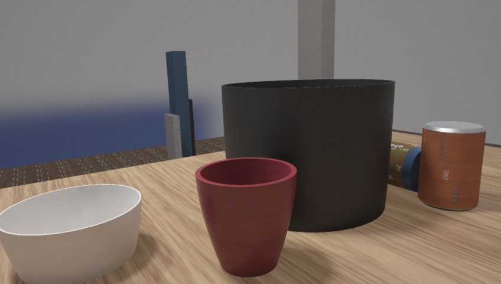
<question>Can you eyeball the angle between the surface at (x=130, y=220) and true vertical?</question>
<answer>7°.</answer>
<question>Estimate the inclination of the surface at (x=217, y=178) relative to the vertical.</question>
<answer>7°.</answer>
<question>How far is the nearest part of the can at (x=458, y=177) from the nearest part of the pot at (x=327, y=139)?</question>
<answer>4.4 cm.</answer>
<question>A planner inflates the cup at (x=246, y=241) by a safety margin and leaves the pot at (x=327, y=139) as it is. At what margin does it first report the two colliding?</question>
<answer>2.5 cm.</answer>
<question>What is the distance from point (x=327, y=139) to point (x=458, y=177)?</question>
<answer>19.6 cm.</answer>
